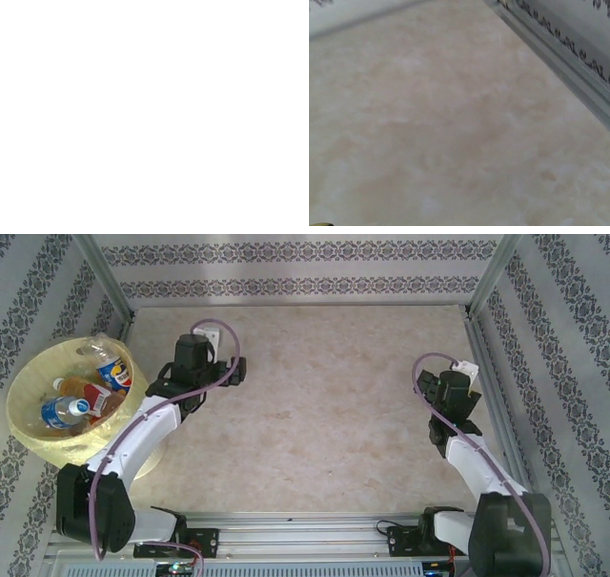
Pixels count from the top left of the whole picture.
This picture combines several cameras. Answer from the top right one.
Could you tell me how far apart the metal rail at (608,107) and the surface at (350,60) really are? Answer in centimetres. Taking depth into account, the metal rail at (608,107) and the surface at (350,60) are 33.0 cm apart.
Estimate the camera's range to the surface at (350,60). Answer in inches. Along the camera's viewing axis, the surface at (350,60) is 15.7 in out.
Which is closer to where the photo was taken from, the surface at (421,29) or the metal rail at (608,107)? Of the surface at (421,29) and the metal rail at (608,107), the one in front from the camera's view is the metal rail at (608,107).
